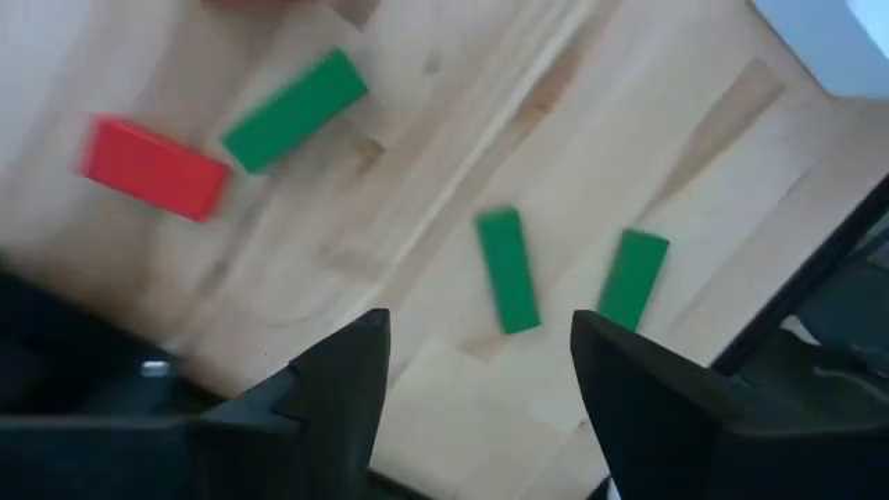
What's the depth to the green block @ 295,109?
=> 22.2 cm.
Can I get the width of the red block @ 154,167?
=> 3.4 cm.
real length of the green block @ 295,109?
=> 7.5 cm.
What's the depth to the red block @ 154,167?
=> 22.1 cm.
